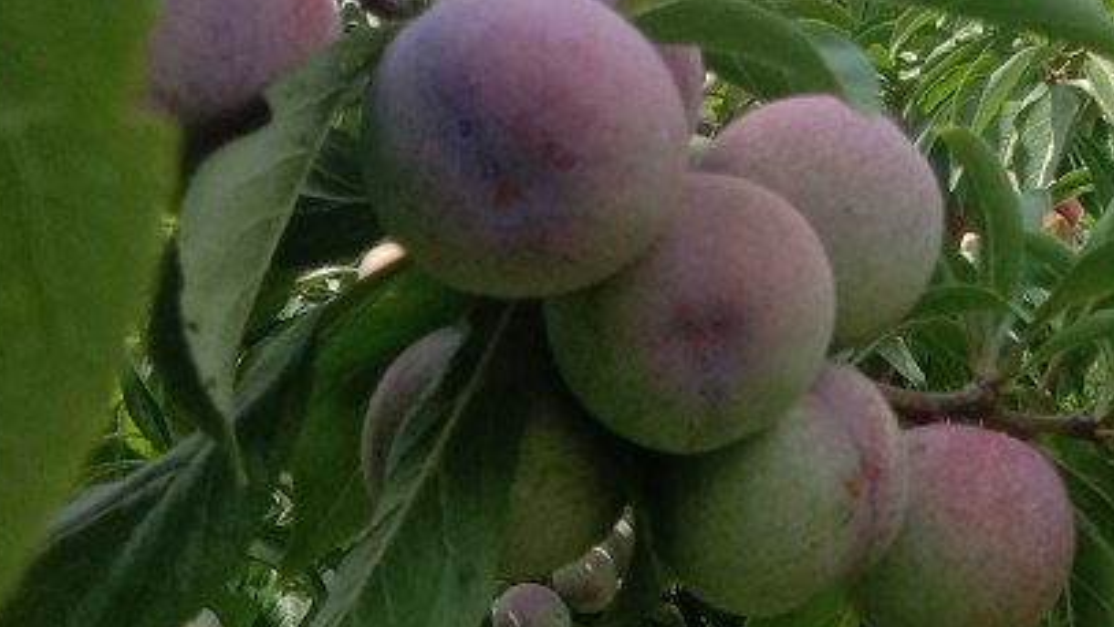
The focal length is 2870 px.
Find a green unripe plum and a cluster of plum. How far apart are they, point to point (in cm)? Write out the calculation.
Green unripe plum: at (524, 141), depth ≈ 41.0 cm
Cluster of plum: at (691, 316), depth ≈ 43.2 cm
Difference across the image ≈ 3.4 cm
Depth difference = 43.2 − 41.0 = 2.2 cm
Total distance = √(difference across the image² + depth difference²) = √(3.4² + 2.2²) = 4.0 cm
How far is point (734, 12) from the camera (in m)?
0.440
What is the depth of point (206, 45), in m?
0.405
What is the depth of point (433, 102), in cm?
41.5
